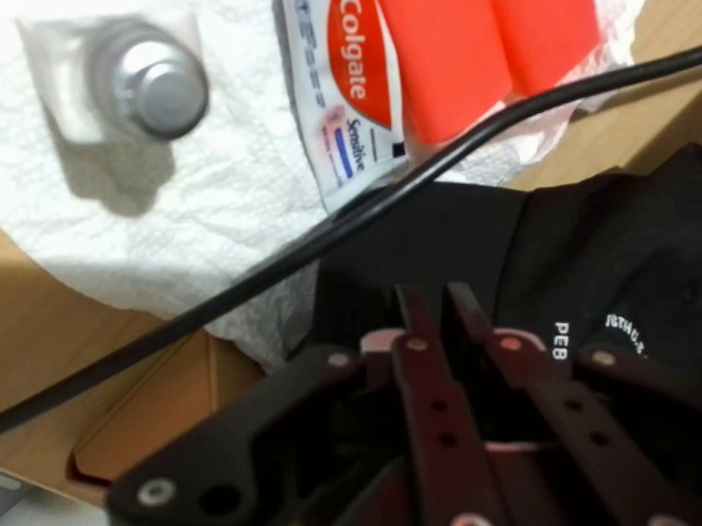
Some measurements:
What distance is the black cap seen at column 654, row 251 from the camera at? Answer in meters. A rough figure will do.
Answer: about 0.22 m
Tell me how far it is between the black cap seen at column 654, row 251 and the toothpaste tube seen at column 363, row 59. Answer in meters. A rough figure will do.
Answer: about 0.13 m
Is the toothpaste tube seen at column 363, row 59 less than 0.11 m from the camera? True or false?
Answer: false
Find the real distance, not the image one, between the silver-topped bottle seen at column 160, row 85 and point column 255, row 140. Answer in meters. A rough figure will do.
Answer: about 0.09 m
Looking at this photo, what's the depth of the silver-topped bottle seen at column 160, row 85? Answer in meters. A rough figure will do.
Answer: about 0.09 m
